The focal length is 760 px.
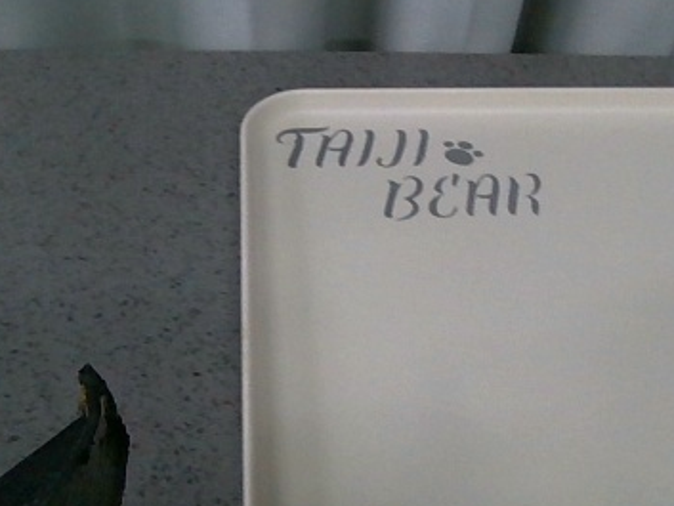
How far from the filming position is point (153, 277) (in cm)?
32.6

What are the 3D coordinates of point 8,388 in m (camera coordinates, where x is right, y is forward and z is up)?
(-0.121, 0.284, -0.050)

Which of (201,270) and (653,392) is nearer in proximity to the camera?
(653,392)

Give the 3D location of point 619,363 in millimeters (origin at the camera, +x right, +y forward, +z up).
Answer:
(116, 306, -45)

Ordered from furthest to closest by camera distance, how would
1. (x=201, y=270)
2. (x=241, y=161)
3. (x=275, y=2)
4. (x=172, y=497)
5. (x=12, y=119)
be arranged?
1. (x=275, y=2)
2. (x=12, y=119)
3. (x=241, y=161)
4. (x=201, y=270)
5. (x=172, y=497)

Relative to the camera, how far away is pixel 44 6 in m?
0.447

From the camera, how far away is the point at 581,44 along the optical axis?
0.476 m

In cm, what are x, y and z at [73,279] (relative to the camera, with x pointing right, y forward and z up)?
(-11.0, 32.4, -1.1)

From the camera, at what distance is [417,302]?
32.3cm

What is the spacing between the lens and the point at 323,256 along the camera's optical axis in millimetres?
339

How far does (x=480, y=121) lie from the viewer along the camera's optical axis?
16.74 inches

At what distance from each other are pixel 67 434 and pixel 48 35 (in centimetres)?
42.2

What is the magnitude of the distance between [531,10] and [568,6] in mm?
25

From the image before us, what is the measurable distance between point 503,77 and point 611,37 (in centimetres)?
7.4

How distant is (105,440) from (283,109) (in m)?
0.334

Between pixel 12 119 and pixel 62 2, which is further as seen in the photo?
pixel 62 2

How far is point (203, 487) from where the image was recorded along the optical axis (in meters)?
0.258

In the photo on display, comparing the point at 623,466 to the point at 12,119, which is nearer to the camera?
the point at 623,466

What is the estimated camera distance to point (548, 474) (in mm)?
268

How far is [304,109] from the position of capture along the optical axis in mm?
415

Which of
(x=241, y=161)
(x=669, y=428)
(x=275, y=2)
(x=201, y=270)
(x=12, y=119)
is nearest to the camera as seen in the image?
(x=669, y=428)

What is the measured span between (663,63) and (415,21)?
0.531 feet

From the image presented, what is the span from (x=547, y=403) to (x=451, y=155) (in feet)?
0.513
